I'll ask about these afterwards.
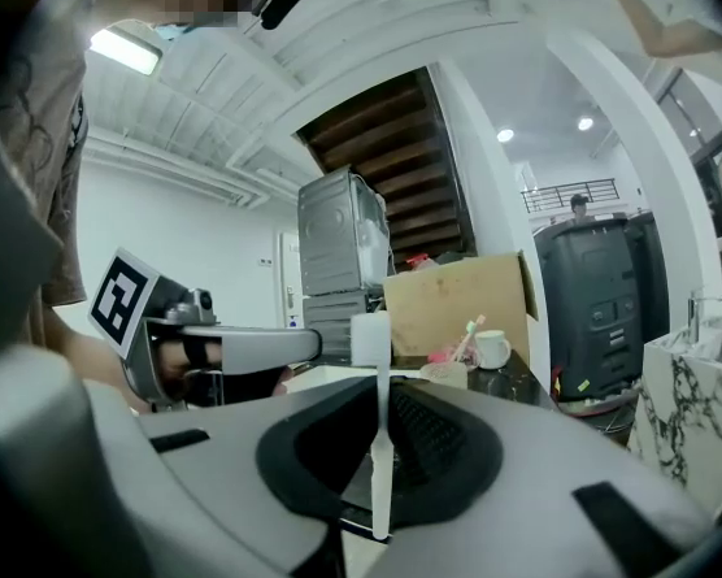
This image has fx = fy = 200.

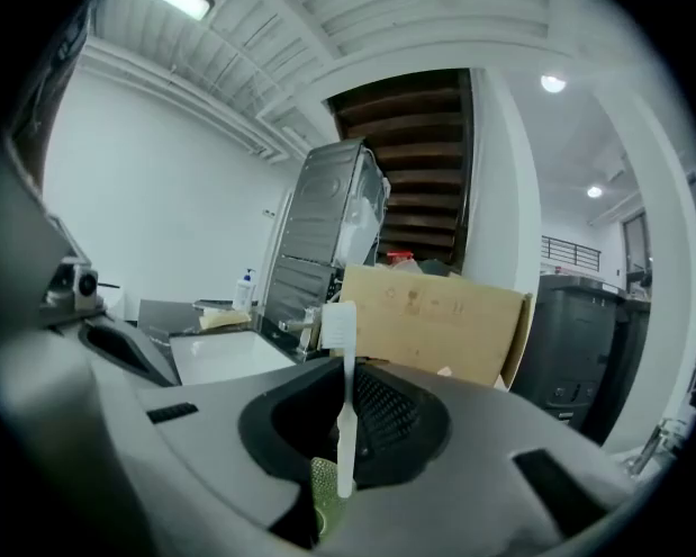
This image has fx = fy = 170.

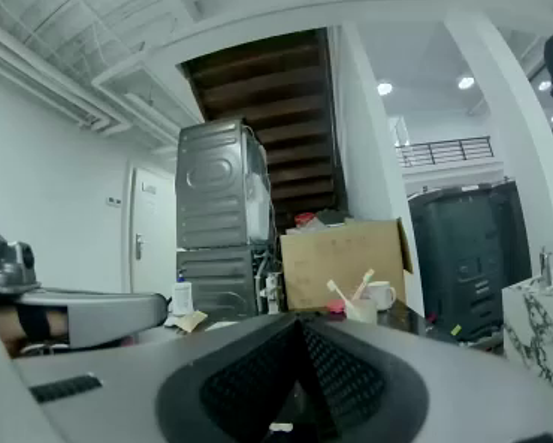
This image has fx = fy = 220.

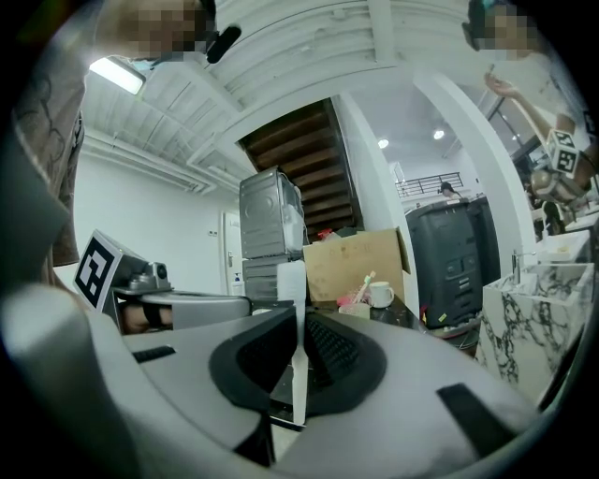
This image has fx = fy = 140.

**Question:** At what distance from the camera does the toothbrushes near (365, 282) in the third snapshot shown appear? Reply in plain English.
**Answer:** Somewhere near 0.70 meters.

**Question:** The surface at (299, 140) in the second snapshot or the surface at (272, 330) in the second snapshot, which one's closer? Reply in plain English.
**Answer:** The surface at (272, 330) in the second snapshot is nearer the lens.

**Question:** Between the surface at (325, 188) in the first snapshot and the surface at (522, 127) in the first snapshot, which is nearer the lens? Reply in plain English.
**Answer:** Looks like the surface at (325, 188) in the first snapshot.

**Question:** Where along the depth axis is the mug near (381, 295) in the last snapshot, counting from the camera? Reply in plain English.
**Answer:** 0.48 meters, roughly.

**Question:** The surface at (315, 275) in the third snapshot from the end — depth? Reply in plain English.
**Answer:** Approximately 0.92 meters.

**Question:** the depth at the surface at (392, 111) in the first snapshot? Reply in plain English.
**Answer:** Close to 1.29 meters.

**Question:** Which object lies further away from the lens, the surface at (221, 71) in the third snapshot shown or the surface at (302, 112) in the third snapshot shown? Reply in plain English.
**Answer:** The surface at (302, 112) in the third snapshot shown, by depth.

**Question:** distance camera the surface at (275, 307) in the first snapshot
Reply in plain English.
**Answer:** Close to 2.74 meters.

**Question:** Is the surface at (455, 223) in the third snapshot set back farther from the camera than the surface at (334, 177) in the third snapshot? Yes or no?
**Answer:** No.

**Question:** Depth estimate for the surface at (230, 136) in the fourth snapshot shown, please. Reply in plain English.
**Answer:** Looks like 1.38 meters.

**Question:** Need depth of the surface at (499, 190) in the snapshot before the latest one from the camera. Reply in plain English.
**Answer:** The depth is 1.07 meters.

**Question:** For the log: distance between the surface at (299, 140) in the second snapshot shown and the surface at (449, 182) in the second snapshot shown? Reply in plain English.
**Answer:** I'd say 1.77 meters.

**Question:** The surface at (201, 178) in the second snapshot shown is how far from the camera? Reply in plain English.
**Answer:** It's roughly 1.48 meters from the lens.

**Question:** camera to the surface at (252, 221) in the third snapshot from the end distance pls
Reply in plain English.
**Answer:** The surface at (252, 221) in the third snapshot from the end sits about 2.20 meters away.

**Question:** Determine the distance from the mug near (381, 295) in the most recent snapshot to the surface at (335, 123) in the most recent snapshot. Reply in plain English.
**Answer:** About 1.92 meters, straight-line.

